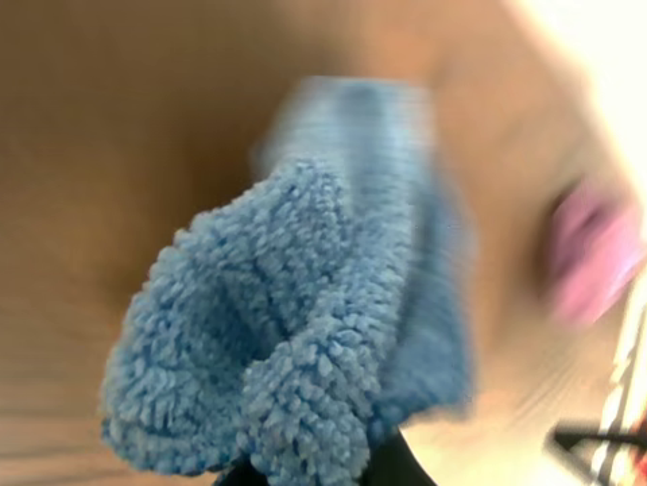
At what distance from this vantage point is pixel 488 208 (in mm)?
365

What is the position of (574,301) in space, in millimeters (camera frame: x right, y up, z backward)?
(279, -65, -481)

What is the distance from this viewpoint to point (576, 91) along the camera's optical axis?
1.450 feet

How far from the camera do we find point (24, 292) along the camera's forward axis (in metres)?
0.137

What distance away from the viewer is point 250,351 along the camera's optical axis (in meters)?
0.089

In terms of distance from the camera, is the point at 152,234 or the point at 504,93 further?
the point at 504,93

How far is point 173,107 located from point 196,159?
0.021 meters

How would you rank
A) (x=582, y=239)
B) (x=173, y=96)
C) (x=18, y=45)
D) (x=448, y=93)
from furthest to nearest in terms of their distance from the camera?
1. (x=582, y=239)
2. (x=448, y=93)
3. (x=173, y=96)
4. (x=18, y=45)

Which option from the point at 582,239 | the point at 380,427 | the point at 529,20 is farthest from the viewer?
the point at 582,239

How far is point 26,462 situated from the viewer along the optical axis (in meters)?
0.143

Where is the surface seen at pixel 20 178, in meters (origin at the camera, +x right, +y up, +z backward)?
(-0.092, 0.019, -0.132)

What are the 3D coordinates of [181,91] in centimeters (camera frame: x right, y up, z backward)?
(-5.3, 5.7, -16.4)

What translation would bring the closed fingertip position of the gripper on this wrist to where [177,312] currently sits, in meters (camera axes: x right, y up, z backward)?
(-0.026, 0.021, 0.015)

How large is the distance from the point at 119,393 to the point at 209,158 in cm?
11.6

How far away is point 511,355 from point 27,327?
1.438 feet

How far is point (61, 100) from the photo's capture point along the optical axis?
0.137m

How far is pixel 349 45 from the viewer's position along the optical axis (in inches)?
8.80

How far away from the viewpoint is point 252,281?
0.278ft

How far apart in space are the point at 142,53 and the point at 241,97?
43 mm

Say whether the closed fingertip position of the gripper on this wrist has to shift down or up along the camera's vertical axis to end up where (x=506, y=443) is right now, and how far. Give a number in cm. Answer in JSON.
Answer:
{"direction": "down", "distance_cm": 18.9}

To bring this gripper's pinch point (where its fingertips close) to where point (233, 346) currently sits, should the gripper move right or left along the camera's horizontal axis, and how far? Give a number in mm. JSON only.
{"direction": "left", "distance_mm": 17}

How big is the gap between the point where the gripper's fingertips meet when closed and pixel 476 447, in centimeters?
39.5

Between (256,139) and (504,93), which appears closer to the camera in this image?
(256,139)

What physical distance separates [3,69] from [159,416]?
113 mm

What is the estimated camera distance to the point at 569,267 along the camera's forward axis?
472mm

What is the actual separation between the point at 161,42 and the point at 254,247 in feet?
0.366

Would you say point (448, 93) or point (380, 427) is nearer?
point (380, 427)
